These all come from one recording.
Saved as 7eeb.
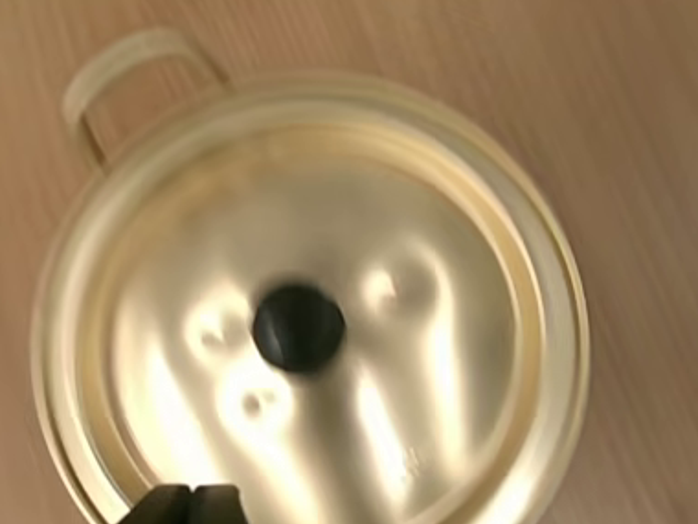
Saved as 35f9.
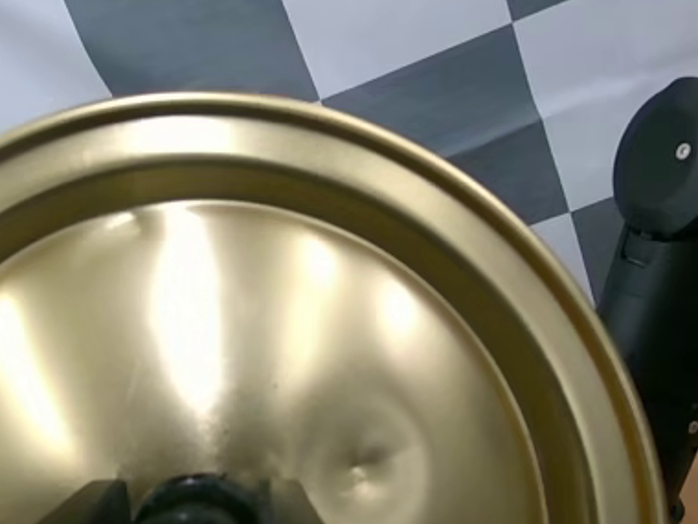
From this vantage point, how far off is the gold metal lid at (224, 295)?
14.8 cm
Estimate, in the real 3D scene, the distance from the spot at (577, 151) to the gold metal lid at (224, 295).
50.9 cm
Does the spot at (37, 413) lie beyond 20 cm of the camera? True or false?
False
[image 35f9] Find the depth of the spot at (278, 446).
14.2 cm
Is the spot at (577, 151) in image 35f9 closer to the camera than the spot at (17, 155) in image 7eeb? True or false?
False
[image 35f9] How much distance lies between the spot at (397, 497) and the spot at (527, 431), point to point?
3.1 cm
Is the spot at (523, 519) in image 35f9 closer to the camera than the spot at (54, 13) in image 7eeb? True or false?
True
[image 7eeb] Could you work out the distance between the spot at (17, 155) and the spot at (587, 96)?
24.9 cm
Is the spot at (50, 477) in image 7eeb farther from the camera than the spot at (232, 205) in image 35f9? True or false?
True
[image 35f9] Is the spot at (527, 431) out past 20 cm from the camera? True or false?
False
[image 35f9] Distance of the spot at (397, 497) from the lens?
14.3 cm
